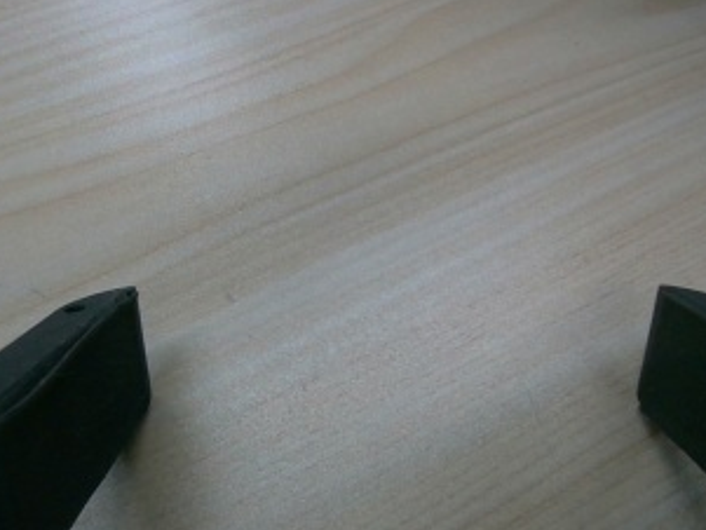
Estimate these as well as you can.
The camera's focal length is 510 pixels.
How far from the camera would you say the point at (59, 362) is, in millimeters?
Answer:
64 millimeters
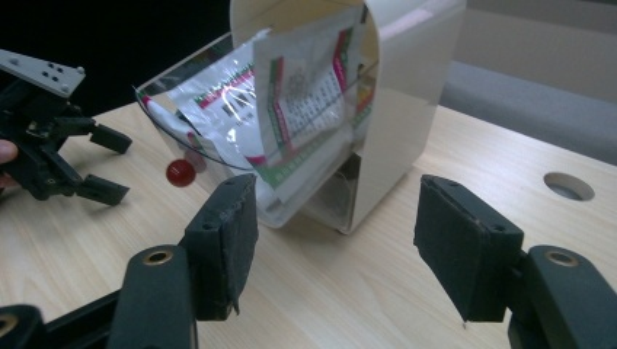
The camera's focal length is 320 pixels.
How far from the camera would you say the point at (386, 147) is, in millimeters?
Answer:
249 millimeters
